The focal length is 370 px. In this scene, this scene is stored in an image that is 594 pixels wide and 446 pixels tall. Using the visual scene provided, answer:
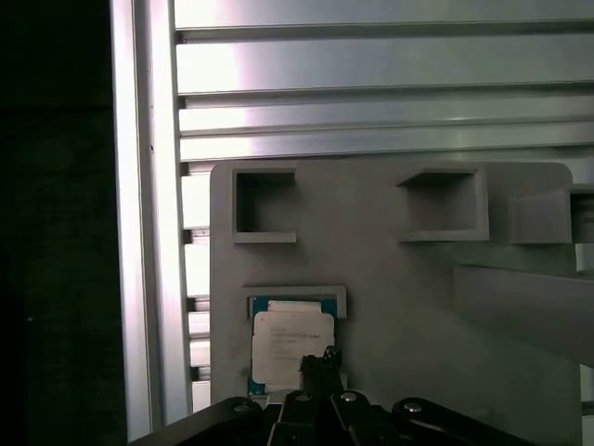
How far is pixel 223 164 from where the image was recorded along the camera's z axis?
0.695 feet

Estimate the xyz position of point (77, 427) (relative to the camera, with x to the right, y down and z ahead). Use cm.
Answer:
(-60.8, 55.6, 101.2)

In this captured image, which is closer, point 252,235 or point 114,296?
point 252,235

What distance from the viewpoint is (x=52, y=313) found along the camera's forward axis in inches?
39.80

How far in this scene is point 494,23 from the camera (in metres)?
0.228

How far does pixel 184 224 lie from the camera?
21.7 cm

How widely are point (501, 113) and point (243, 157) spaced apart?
0.162 m

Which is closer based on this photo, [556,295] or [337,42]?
[556,295]

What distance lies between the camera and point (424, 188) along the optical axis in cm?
21.5

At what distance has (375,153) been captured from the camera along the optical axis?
0.733ft

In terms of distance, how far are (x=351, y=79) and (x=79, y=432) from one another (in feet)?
3.969

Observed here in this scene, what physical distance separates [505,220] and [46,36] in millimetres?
1277

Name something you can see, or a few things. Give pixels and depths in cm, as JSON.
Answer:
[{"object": "desk", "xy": [371, 103], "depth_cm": 22.4}, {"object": "grey tray", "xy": [408, 308], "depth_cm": 21.3}, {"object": "cpu", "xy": [290, 343], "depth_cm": 19.4}]

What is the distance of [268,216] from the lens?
0.698ft

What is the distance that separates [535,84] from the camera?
22.7 cm

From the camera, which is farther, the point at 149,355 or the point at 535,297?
the point at 149,355

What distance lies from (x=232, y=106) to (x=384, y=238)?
12.0 cm

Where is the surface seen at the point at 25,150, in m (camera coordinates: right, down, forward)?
(-0.762, -0.220, 1.025)
